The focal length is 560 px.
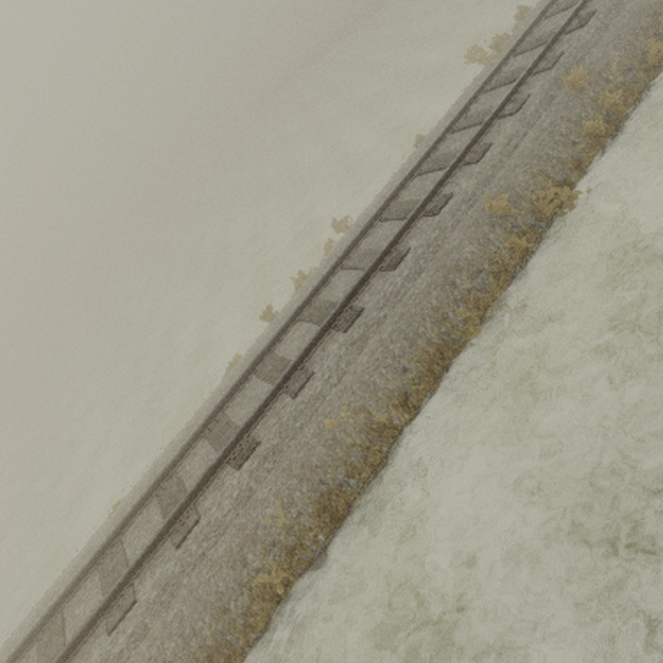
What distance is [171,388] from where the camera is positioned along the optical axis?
737 inches

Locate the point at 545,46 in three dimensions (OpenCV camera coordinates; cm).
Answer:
(462, -619, 1162)

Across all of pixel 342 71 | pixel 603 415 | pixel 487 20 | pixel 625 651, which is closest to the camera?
pixel 625 651

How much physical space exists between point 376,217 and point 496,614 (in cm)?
791

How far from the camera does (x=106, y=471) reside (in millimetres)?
17683

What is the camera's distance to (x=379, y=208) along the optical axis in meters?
12.1

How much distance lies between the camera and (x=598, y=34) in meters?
11.0

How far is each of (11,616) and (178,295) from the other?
49.8 ft

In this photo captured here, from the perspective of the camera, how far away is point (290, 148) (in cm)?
3356

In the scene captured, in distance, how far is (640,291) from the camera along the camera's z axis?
25.0 feet

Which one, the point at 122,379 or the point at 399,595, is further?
the point at 122,379

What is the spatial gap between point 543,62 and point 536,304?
6151 mm

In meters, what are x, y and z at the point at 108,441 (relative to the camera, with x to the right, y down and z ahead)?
(-7.62, 3.61, 19.61)

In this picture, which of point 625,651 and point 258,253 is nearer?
point 625,651

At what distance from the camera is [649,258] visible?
7.87 metres

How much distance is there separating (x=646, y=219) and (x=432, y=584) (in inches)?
232

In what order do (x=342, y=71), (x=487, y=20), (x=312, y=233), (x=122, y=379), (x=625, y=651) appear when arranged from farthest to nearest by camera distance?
(x=342, y=71) → (x=122, y=379) → (x=487, y=20) → (x=312, y=233) → (x=625, y=651)

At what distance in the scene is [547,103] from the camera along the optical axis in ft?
34.7

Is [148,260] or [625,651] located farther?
[148,260]
